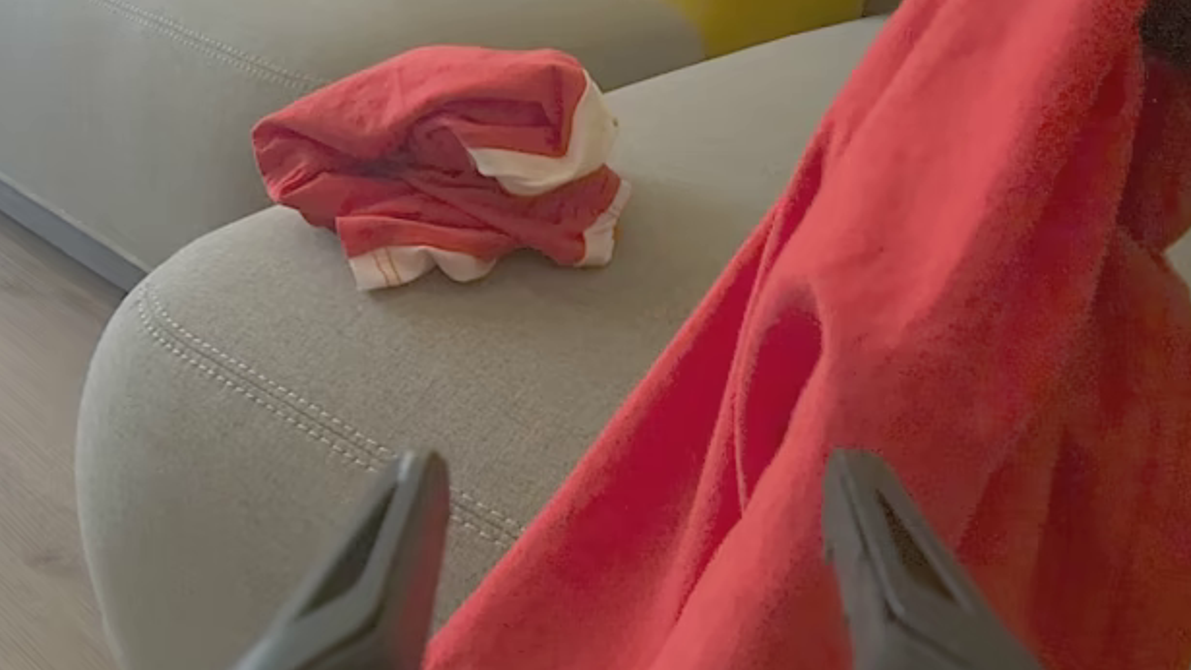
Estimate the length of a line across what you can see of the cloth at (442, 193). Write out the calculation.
True span ≈ 10.0 cm
Edges: (427, 47), (452, 278)
Span in the image = √((452 − 427)² + (278 − 47)²) = 232 px
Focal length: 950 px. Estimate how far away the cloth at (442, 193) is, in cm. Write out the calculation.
Distance = focal length × true span ÷ span in the image = 950 × 10.0 ÷ 232 = 40.9 cm
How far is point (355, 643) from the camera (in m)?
0.082
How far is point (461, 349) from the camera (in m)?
0.403
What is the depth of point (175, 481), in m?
0.417
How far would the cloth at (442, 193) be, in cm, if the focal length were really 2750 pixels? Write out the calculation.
Distance = focal length × true span ÷ span in the image = 2750 × 10.0 ÷ 232 = 118.5 cm
